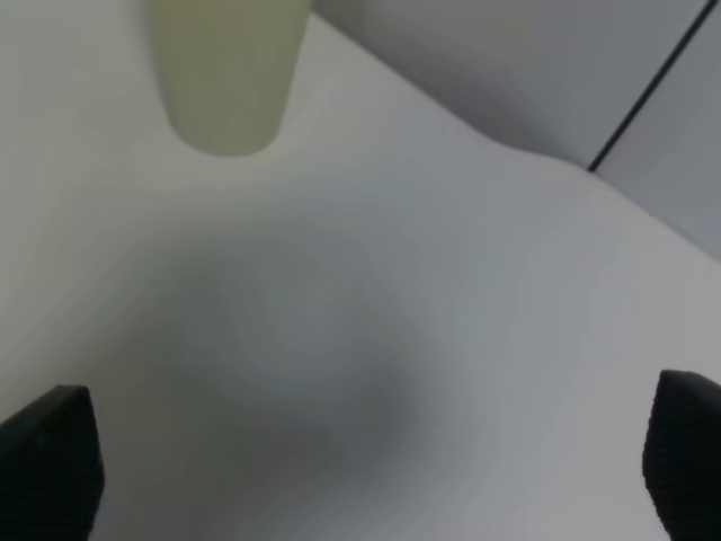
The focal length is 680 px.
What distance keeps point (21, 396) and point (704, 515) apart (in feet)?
0.693

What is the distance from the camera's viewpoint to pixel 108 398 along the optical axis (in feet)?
0.778

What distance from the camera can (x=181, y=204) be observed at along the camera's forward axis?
30.0 centimetres

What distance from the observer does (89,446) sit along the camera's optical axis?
0.114m

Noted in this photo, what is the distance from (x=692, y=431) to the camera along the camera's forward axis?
0.362 ft

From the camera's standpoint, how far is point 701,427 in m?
0.108

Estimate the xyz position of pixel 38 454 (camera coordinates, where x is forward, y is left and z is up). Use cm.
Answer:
(9.7, 4.5, -2.5)

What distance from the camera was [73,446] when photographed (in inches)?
4.25

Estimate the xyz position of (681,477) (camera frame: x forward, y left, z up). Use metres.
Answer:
(0.114, -0.054, -0.034)

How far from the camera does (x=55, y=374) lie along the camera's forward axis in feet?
0.790

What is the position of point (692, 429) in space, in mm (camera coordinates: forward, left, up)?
(110, -54, -25)

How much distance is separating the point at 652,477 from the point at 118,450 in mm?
168

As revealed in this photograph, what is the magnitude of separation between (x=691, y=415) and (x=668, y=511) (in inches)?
0.77

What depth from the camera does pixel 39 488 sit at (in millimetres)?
98

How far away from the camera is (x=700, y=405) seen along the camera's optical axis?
108 mm
